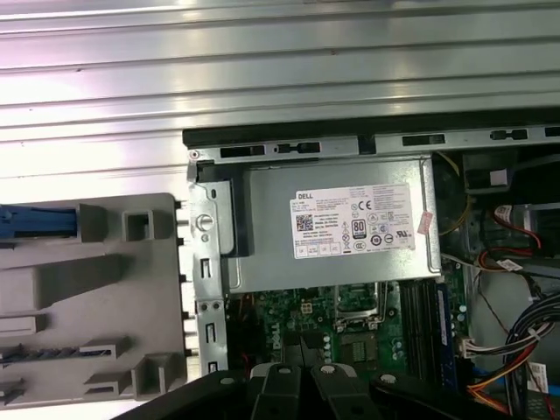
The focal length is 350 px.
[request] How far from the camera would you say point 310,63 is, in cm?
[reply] I'd say 38.7 centimetres.
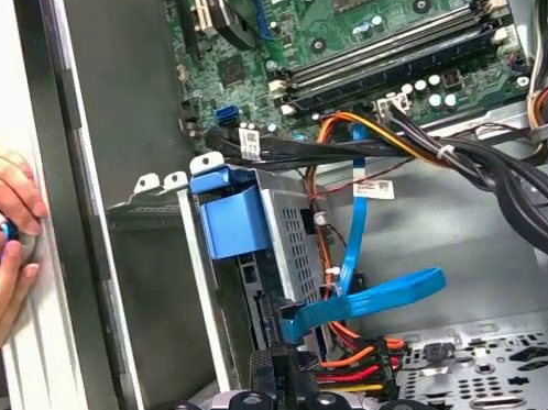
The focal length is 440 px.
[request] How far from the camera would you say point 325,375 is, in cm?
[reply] I'd say 16.9 centimetres.
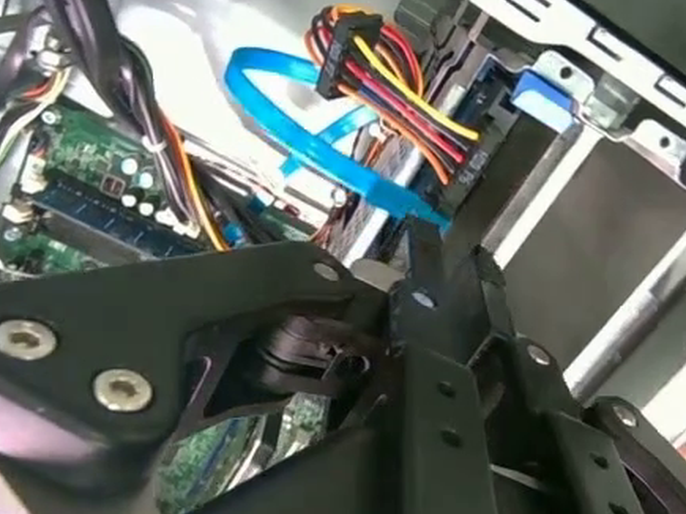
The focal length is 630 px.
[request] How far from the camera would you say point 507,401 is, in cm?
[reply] I'd say 10.9 centimetres.
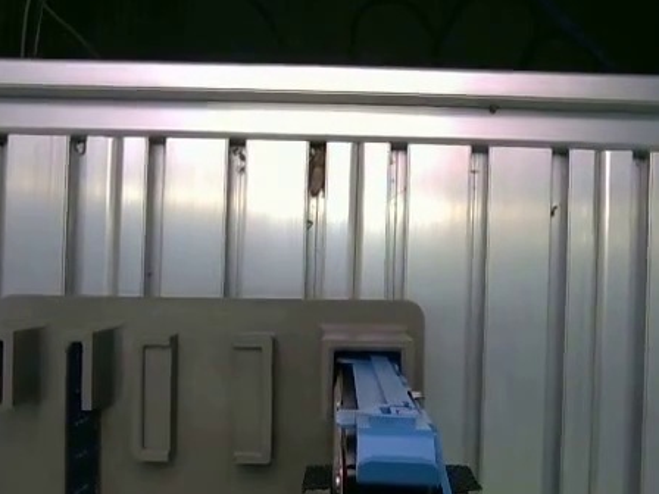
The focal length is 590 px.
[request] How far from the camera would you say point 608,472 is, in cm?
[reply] I'd say 27.9 centimetres.
